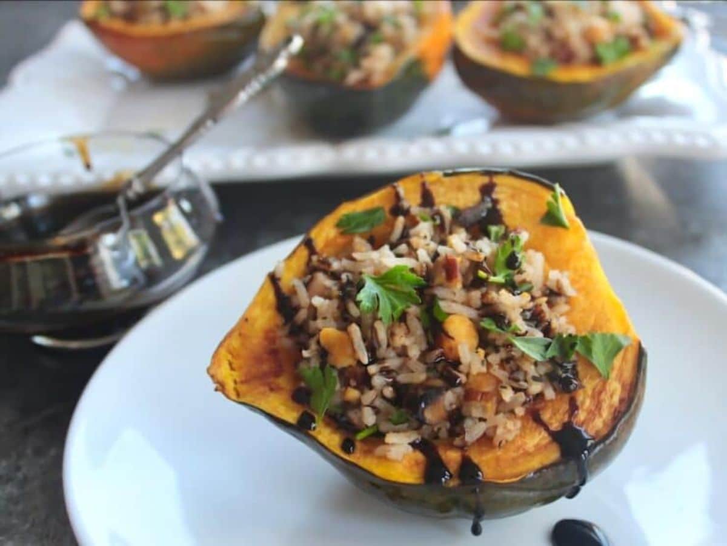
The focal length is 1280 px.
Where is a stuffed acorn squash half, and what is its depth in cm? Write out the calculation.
Position in the image: (444, 348)
Endpoints: (237, 326), (644, 369)
Span in the image = √((644 - 237)² + (369 - 326)²) = 409 px
True span ≈ 11.6 cm
Depth = focal length · true span / span in the image = 1280 · 11.6 / 409 = 36.3 cm
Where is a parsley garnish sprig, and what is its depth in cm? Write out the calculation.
Position in the image: (575, 344)
Endpoints: (511, 342), (627, 345)
Span in the image = √((627 - 511)² + (345 - 342)²) = 116 px
True span ≈ 3.3 cm
Depth = focal length · true span / span in the image = 1280 · 3.3 / 116 = 36.4 cm
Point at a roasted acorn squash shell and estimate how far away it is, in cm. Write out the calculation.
Position in the image: (506, 466)
Endpoints: (211, 361), (644, 368)
Span in the image = √((644 - 211)² + (368 - 361)²) = 433 px
True span ≈ 12.3 cm
Depth = focal length · true span / span in the image = 1280 · 12.3 / 433 = 36.4 cm
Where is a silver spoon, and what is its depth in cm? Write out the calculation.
Position in the image: (197, 130)
Endpoints: (59, 233), (302, 39)
Span in the image = √((302 - 59)² + (233 - 39)²) = 311 px
True span ≈ 12.6 cm
Depth = focal length · true span / span in the image = 1280 · 12.6 / 311 = 51.9 cm
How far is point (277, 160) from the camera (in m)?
0.56
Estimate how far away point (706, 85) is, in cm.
60.7
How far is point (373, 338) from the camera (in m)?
0.36
